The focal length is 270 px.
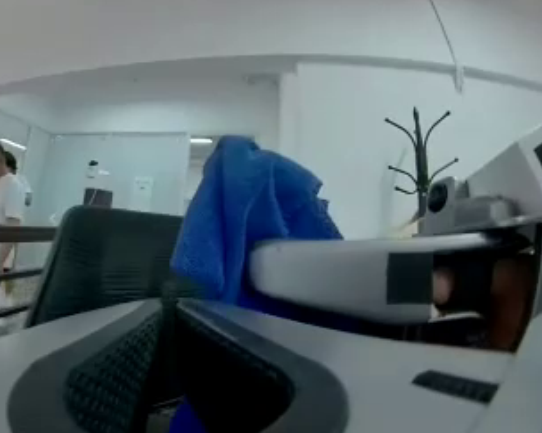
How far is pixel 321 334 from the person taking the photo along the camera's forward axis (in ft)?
0.290

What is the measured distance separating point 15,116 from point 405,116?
176.25 inches

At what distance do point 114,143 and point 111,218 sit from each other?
3941mm

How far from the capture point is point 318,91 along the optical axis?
5.008 feet

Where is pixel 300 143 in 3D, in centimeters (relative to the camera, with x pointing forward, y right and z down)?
(151.3, 17.3, -39.7)

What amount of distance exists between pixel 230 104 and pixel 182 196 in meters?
1.399

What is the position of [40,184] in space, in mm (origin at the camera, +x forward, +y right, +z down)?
(3168, -3569, -405)

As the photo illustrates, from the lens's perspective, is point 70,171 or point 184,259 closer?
point 184,259

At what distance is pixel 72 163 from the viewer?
129.10 inches

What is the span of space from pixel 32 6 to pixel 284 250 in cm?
321.8

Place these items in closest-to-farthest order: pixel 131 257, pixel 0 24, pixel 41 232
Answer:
pixel 131 257 < pixel 41 232 < pixel 0 24

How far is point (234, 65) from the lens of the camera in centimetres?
155.6

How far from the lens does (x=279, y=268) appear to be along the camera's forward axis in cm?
11.9

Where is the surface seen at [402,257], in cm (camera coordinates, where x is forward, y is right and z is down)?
(10.8, 5.0, 1.6)

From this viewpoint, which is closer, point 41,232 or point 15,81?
point 41,232

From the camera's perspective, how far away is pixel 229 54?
1.462 meters

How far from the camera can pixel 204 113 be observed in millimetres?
3321

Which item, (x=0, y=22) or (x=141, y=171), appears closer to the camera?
(x=0, y=22)

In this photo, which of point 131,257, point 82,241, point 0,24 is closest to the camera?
point 82,241

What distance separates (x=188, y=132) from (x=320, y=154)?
2.467 metres

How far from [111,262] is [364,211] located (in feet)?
4.807

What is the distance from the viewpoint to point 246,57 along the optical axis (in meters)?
1.484

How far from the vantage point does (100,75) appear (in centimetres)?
153.3
